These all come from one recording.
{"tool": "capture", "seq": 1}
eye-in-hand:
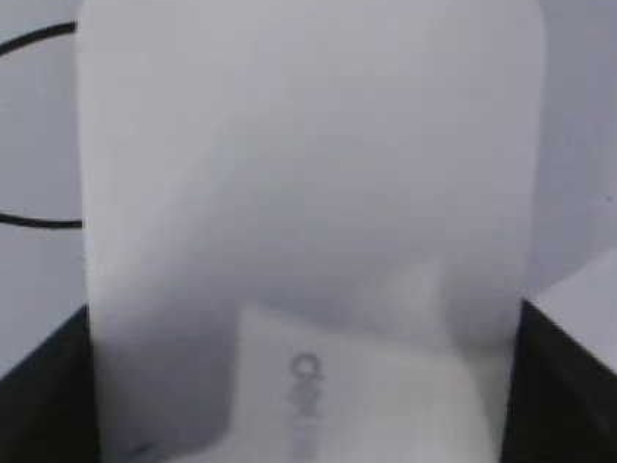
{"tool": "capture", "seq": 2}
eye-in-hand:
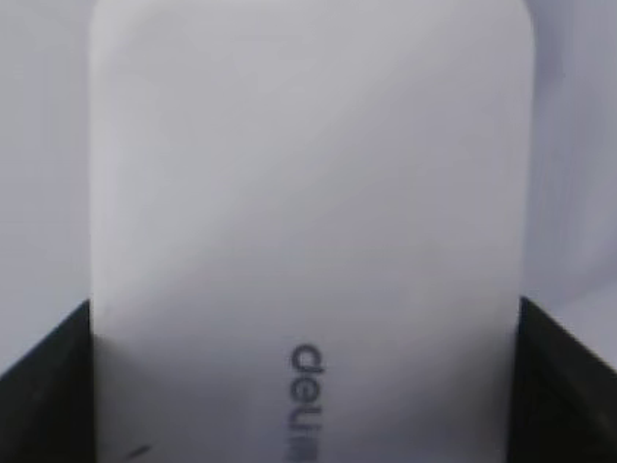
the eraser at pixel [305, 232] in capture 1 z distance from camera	0.096 meters.
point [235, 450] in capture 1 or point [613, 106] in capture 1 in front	Point [235, 450] in capture 1.
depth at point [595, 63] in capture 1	0.133 meters.
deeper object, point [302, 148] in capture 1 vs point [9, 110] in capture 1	Point [9, 110] in capture 1.
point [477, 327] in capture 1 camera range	0.102 meters.
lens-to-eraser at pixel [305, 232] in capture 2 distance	0.096 meters.
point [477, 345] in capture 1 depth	0.103 meters.
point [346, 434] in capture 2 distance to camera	0.104 meters.
